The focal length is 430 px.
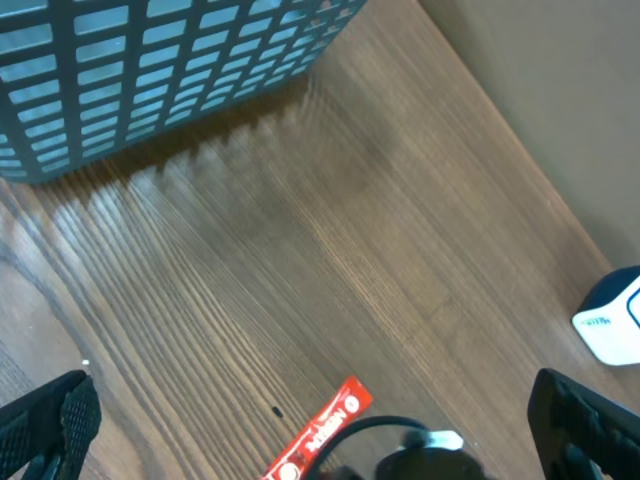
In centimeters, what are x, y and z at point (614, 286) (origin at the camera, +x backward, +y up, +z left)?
(-57.8, -6.2, -39.3)

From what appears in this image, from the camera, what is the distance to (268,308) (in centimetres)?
41.5

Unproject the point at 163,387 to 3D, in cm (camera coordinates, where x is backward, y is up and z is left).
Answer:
(-35.9, -12.3, 13.1)

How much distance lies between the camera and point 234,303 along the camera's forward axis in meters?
0.403

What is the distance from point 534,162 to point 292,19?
47.2 cm

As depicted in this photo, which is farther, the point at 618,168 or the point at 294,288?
the point at 618,168

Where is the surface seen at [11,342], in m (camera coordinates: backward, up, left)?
(-0.324, -0.078, 0.236)

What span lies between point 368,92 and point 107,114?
34.0 centimetres

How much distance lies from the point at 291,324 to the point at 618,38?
509 mm

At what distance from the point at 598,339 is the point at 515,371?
0.139 meters

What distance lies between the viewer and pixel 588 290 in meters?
0.615

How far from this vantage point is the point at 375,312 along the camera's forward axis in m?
0.462

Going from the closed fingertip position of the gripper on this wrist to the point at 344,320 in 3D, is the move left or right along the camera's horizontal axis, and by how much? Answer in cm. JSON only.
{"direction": "right", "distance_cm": 2.7}

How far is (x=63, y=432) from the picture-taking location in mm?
82

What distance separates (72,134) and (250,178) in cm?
18.0

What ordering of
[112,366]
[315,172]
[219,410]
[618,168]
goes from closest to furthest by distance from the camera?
[112,366] → [219,410] → [315,172] → [618,168]

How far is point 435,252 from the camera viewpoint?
51.8 cm

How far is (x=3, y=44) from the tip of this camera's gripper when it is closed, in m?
0.193

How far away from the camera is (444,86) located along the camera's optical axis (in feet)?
1.988

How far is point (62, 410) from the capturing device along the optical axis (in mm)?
82

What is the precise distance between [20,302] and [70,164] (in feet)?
0.378

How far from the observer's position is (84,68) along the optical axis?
0.741ft

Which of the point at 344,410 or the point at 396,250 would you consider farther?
the point at 396,250

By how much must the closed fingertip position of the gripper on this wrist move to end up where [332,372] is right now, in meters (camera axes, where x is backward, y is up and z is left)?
(-0.329, -0.096, -0.015)

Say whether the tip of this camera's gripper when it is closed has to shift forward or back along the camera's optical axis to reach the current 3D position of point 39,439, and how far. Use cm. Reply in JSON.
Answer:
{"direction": "back", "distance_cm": 1.9}

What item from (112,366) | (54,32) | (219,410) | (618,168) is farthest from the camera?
(618,168)

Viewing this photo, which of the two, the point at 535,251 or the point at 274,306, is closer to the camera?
the point at 274,306
